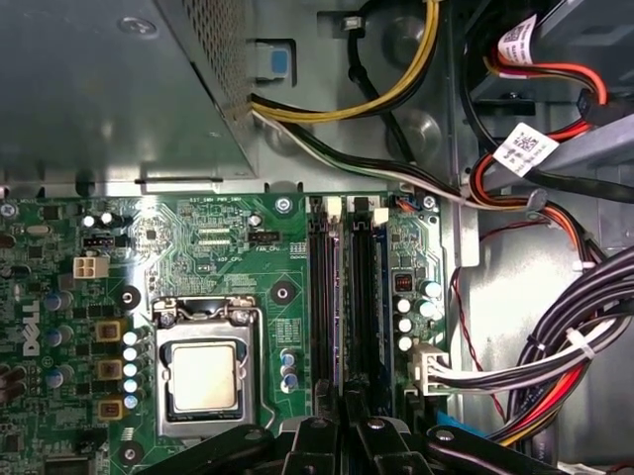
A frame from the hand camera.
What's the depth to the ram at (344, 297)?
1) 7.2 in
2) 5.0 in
1)

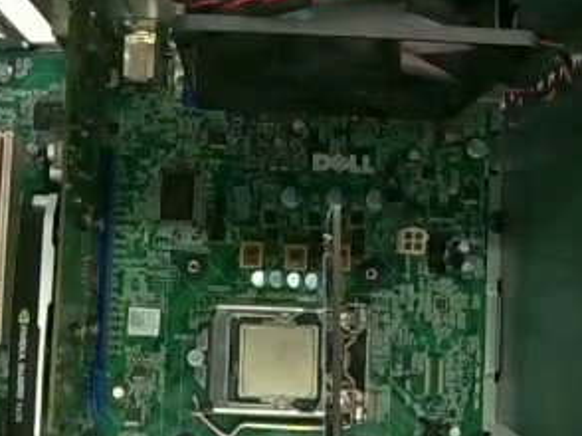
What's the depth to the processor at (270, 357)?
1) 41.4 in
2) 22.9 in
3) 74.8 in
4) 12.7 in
4)

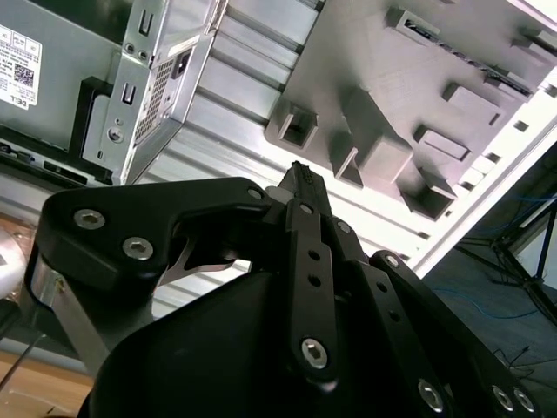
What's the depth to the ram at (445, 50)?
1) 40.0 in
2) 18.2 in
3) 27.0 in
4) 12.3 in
4)

